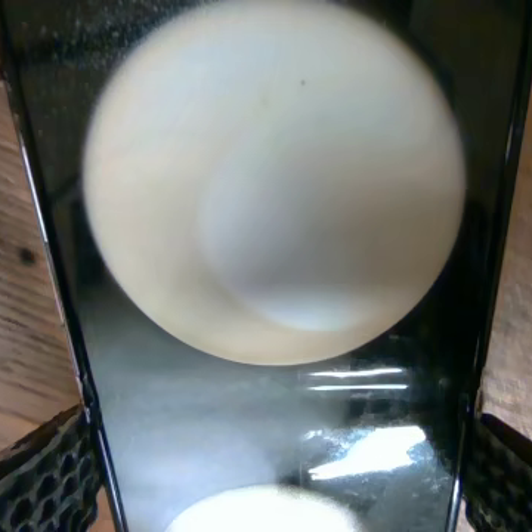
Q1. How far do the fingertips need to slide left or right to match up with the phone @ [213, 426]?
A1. 1.4 centimetres to the left.

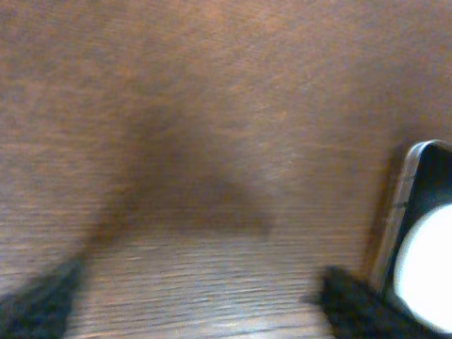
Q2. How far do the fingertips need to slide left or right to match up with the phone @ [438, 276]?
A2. 10.0 centimetres to the right.

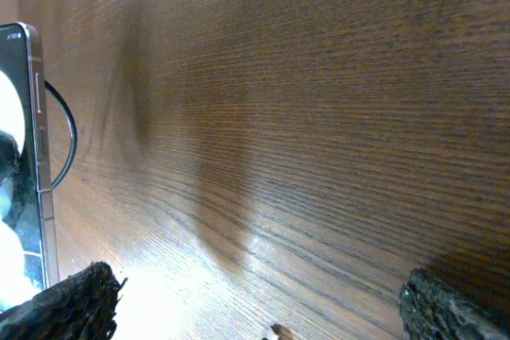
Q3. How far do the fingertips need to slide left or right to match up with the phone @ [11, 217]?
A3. 14.3 centimetres to the left.

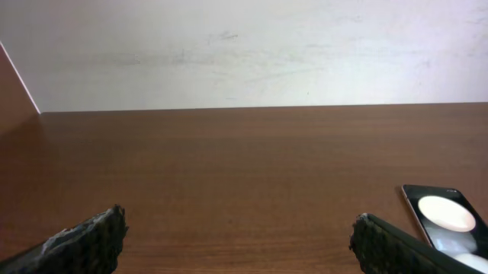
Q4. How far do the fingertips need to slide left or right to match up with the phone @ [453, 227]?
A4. 24.4 centimetres to the right.

